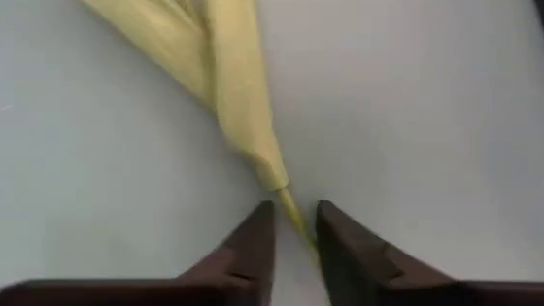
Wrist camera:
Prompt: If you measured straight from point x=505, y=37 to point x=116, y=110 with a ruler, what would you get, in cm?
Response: 10.0 cm.

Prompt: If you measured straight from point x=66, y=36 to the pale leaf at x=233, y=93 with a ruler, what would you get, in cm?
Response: 4.6 cm.

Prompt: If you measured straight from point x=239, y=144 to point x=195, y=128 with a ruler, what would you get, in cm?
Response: 1.2 cm.

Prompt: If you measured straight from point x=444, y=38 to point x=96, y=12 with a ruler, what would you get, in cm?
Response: 8.7 cm.

